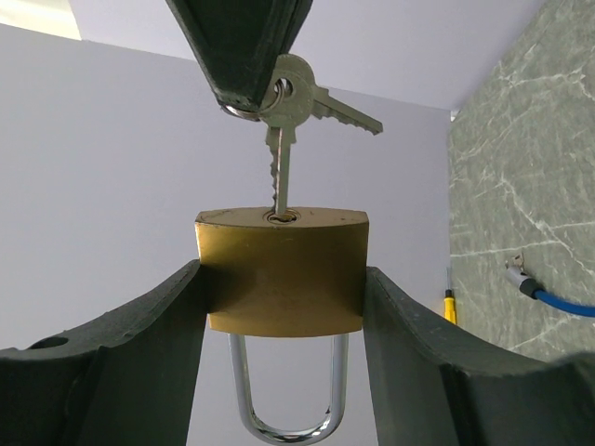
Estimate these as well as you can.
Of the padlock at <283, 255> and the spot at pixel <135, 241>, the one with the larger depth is the spot at pixel <135, 241>.
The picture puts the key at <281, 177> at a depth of 13.1 centimetres.
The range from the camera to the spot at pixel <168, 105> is 83.5 centimetres.
